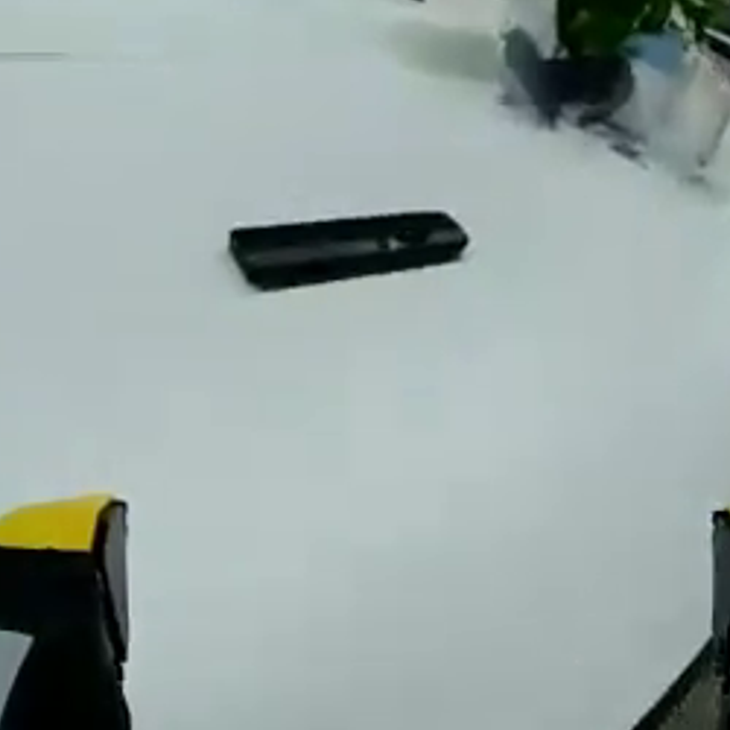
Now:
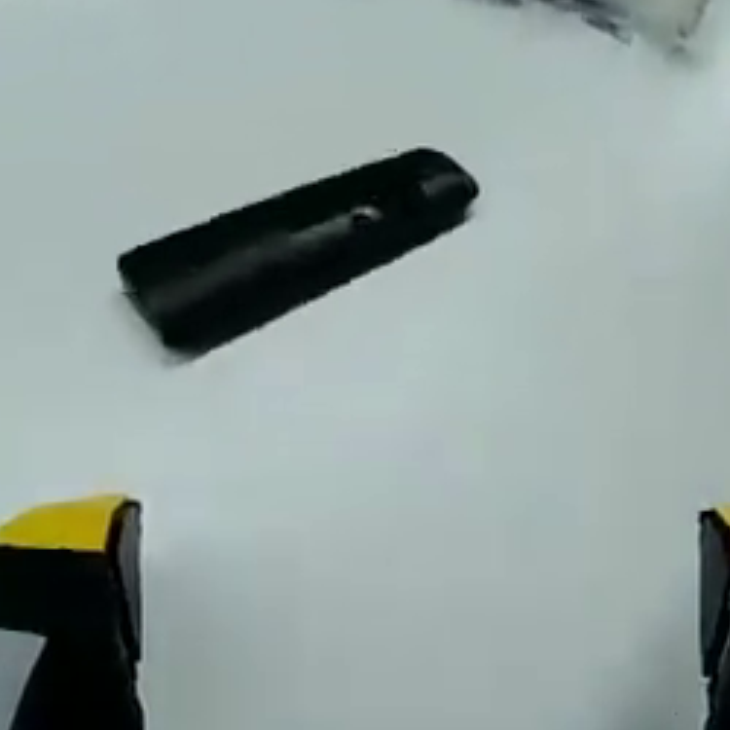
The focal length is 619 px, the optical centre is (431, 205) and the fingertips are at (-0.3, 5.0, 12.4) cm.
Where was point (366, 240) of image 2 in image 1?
[386, 256]
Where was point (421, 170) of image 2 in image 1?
[435, 225]
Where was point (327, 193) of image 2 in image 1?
[369, 225]
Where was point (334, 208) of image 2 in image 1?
[369, 234]
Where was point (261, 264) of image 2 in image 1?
[315, 253]
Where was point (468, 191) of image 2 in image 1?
[461, 243]
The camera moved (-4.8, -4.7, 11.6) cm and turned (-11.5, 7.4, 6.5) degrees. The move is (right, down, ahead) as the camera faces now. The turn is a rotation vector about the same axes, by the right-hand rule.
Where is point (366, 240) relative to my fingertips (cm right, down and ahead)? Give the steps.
In image 1: (386, 256)
Lens distortion: small
Without the rotation = (386, 256) rotated by (11.5, -7.4, -6.5) degrees = (303, 141)
Shift in y = 141 - 240 = -99 px
Pixels from centre = 141 - 205 = -64 px
Depth = (focal length * move down - pixels from centre * move ahead) / shift = (619 * (-4.7) - (-64) * 11.6) / (-99) = (-2909.3 - (-742.4)) / (-99) = -2166.9 / (-99) = 21.9 cm
Right of the camera = (x - centre x) * depth / focal length = (366 - 431) * 21.9 / 619 = -2.3 cm
Down from the camera = (y - centre y) * depth / focal length = (240 - 205) * 21.9 / 619 = 1.2 cm
From the fingertips = (right, down, depth) - fingertips = (-2.3, 1.2, 21.9) - (-0.3, 5.0, 12.4) = (-2.0, -3.8, 9.5) cm
Between the fingers? no
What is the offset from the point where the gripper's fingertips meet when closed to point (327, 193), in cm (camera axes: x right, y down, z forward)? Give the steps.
In image 1: (369, 225)
Lens distortion: small
Without the rotation = (369, 225) rotated by (11.5, -7.4, -6.5) degrees = (281, 111)
Shift in y = 111 - 193 = -82 px
Pixels from centre = 111 - 205 = -94 px
Depth = (focal length * move down - pixels from centre * move ahead) / shift = (619 * (-4.7) - (-94) * 11.6) / (-82) = (-2909.3 - (-1090.4)) / (-82) = -1818.9 / (-82) = 22.2 cm
Right of the camera = (x - centre x) * depth / focal length = (327 - 431) * 22.2 / 619 = -3.7 cm
Down from the camera = (y - centre y) * depth / focal length = (193 - 205) * 22.2 / 619 = -0.4 cm
From the fingertips = (right, down, depth) - fingertips = (-3.7, -0.4, 22.2) - (-0.3, 5.0, 12.4) = (-3.4, -5.4, 9.8) cm
Between the fingers? no
